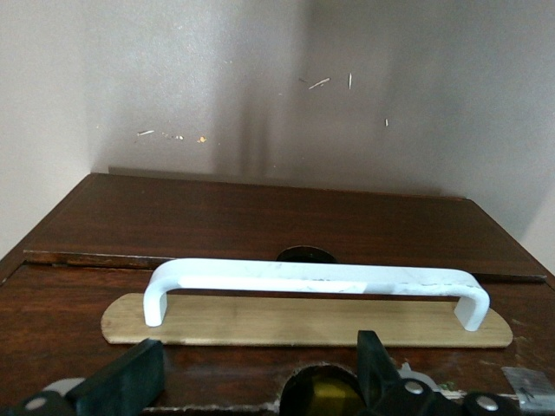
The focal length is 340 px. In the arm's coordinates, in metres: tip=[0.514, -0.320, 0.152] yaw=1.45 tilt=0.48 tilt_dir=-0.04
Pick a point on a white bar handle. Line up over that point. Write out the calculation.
White bar handle: at (182, 273)
Going straight down, the gripper lands at: (259, 186)
Error right in the picture ~ -0.030 m
Error up in the picture ~ 0.042 m, ignoring height (the point only appears below the landing spot because of the viewpoint)
Picture right, in the arm's axes = (cos(yaw), sin(yaw)) = (cos(1.45), sin(1.45)) = (0.121, 0.993)
Picture up, in the arm's axes = (-sin(yaw), cos(yaw)) = (-0.993, 0.121)
Move = error right * picture right + error up * picture up = -0.030 * (0.121, 0.993) + 0.042 * (-0.993, 0.121) = (-0.045, -0.025) m
Goal = tip + move = (0.514, -0.320) + (-0.045, -0.025) = (0.469, -0.345) m
Distance to move = sqrt((-0.045)**2 + (-0.025)**2) = 0.051 m
Lined up before moving (within 0.02 m)? 0.051 >= 0.02, so no
